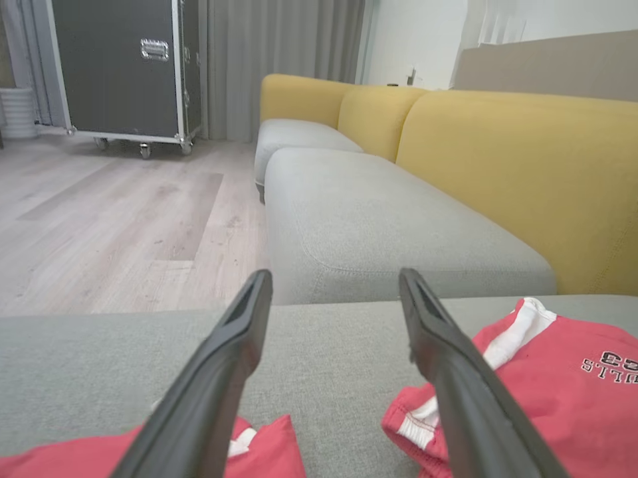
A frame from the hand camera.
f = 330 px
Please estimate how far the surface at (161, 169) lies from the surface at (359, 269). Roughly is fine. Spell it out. One hundred ninety-four centimetres
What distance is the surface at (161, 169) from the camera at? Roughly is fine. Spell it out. Two hundred ten centimetres
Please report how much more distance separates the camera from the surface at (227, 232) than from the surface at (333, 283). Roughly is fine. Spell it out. Eighty-four centimetres
